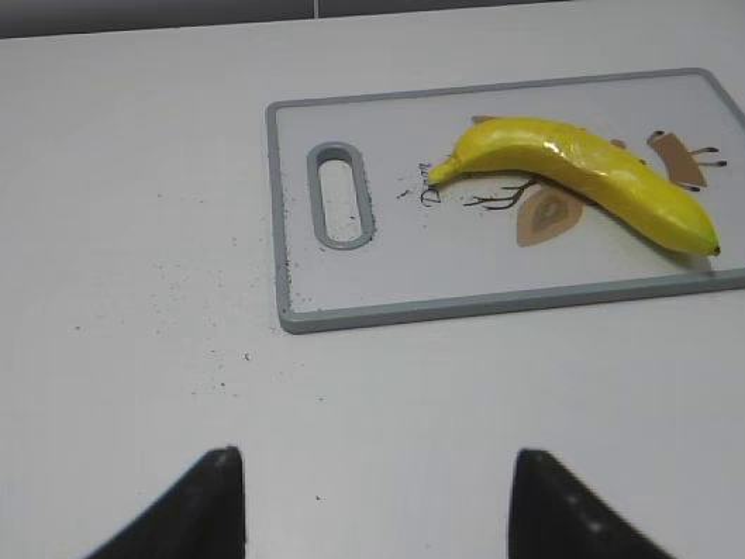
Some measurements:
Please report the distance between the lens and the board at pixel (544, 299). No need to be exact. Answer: 42 cm
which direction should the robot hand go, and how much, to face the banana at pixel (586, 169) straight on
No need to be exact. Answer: right: 14 cm and up: 1 cm
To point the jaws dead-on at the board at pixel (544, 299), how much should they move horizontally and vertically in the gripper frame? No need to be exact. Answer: right: 11 cm and down: 6 cm
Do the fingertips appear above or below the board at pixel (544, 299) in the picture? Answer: below
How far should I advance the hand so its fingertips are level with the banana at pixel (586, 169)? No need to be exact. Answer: 36 cm
